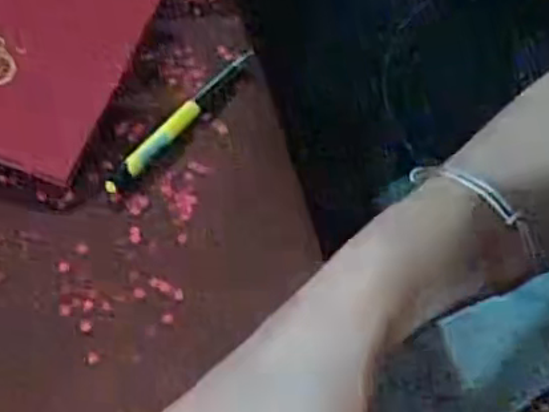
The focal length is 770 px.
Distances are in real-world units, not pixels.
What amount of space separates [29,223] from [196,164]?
0.095 meters

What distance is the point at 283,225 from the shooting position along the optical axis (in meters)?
0.419

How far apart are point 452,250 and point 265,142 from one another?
20.3cm

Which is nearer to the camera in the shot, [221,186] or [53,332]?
[53,332]

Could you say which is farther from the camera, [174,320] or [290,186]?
[290,186]

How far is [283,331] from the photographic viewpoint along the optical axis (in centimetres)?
25.6

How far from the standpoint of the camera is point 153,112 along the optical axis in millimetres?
451

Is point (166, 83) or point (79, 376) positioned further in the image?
point (166, 83)

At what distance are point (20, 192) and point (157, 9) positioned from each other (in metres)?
0.152

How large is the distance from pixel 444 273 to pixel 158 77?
258mm

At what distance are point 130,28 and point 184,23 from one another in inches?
1.35

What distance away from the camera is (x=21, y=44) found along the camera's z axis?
0.500 metres

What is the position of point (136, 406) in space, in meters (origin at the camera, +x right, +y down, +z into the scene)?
(-0.062, 0.090, 0.344)

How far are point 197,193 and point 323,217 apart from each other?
73 millimetres

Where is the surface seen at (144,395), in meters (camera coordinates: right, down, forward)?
(-0.059, 0.086, 0.347)

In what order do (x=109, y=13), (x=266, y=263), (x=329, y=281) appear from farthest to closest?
(x=109, y=13), (x=266, y=263), (x=329, y=281)

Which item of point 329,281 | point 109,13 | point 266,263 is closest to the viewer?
point 329,281

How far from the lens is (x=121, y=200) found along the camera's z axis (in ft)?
1.354

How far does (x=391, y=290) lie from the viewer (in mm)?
254

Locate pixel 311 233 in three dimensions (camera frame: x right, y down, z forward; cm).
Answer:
(2.0, 1.5, 42.1)

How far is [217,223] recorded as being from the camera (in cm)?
40.9

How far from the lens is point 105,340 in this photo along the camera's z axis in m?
0.365

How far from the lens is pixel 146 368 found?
35.6 cm
